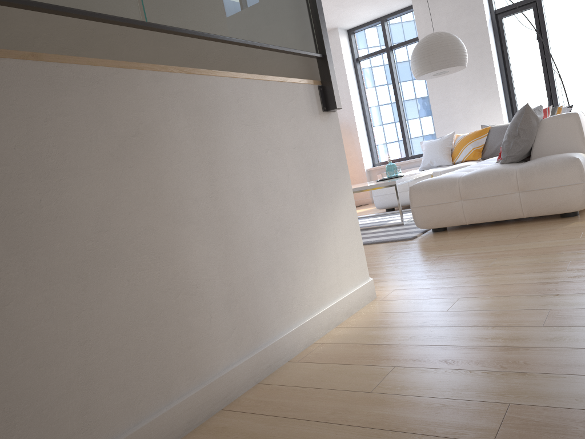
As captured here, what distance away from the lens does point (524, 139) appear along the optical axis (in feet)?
12.7

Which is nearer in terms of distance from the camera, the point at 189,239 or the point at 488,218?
the point at 189,239

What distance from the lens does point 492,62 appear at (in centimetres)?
724

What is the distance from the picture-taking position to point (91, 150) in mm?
1298

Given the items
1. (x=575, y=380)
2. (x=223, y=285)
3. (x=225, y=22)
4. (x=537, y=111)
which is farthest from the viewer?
(x=537, y=111)

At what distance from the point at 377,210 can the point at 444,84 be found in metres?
2.24

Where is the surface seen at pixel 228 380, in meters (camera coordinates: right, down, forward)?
(-0.20, 0.50, 1.57)

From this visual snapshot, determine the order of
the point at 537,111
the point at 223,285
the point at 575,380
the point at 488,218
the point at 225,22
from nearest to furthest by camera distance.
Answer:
the point at 575,380
the point at 223,285
the point at 225,22
the point at 488,218
the point at 537,111

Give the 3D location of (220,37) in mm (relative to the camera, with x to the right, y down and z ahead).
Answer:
(-243, -612, 1704)

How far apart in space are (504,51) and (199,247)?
7.34m

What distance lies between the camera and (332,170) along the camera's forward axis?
229 centimetres

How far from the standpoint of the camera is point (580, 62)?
7.05 meters

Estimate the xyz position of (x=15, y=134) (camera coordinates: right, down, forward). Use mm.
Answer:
(-625, -192, 1144)

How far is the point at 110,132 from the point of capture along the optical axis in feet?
4.43

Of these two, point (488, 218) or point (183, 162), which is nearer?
point (183, 162)

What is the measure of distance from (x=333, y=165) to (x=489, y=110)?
5.89 meters

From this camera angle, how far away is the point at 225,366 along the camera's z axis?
159 cm

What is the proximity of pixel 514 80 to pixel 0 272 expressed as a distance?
25.8ft

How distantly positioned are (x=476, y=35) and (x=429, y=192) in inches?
174

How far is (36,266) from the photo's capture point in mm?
1146

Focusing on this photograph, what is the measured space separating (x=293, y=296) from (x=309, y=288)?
0.39 ft

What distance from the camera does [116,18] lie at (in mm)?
1363

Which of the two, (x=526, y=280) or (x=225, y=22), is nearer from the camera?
(x=225, y=22)
